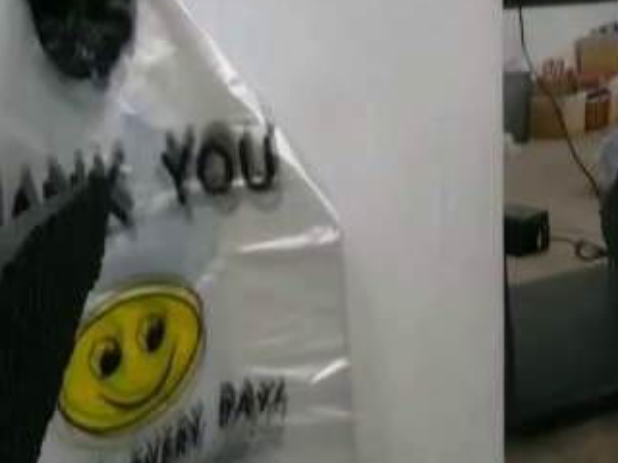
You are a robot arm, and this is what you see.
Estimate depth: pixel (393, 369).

64.5 centimeters

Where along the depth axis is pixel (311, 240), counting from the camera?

45.2 centimeters

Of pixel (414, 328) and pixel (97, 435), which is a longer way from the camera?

pixel (414, 328)

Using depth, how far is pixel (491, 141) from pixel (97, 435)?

51.2 centimeters

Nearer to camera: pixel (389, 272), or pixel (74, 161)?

pixel (74, 161)

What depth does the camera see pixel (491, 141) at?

72.9 centimeters

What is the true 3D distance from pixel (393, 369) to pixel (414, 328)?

4.2 centimeters

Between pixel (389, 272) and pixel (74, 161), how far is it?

33.8 centimeters

